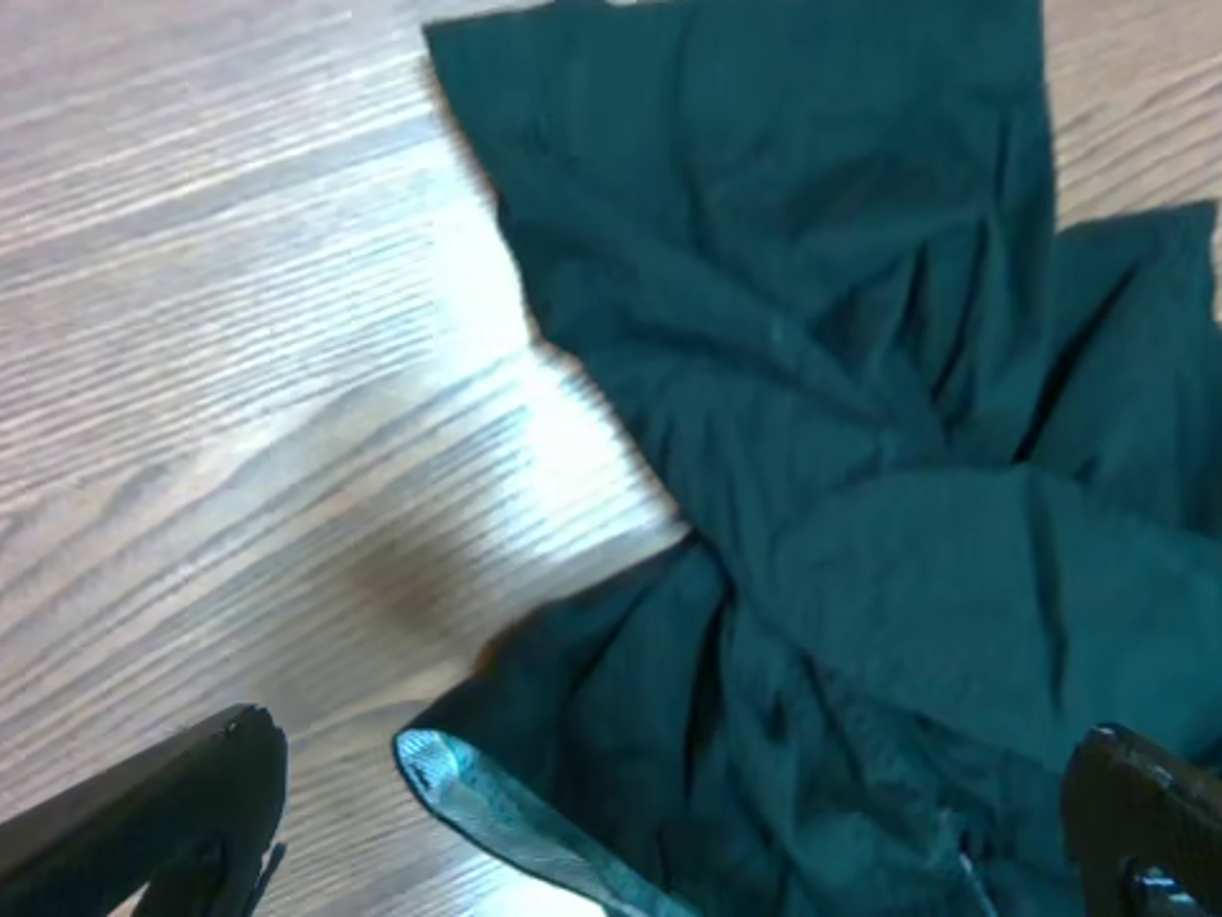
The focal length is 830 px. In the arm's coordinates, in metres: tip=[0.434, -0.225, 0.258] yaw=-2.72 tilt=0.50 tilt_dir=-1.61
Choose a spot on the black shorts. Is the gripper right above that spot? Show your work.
Black shorts: at (882, 510)
Spot straight below the gripper: (530, 534)
Offset right in the picture ≈ 0.142 m
Offset up in the picture ≈ 0.011 m
Picture right, in the arm's axes = (cos(yaw), sin(yaw)) = (cos(-2.72), sin(-2.72)) = (-0.912, -0.409)
Picture up, in the arm's axes = (-sin(yaw), cos(yaw)) = (0.409, -0.912)
Move = offset right × picture right + offset up × picture up = 0.142 × (-0.912, -0.409) + 0.011 × (0.409, -0.912) = (-0.125, -0.068) m
Target = tip + move = (0.434, -0.225) + (-0.125, -0.068) = (0.309, -0.293) m
Distance to move = √((-0.125)² + (-0.068)²) = 0.142 m
Lined up (within 0.02 m)? 0.142 ≥ 0.02, so no
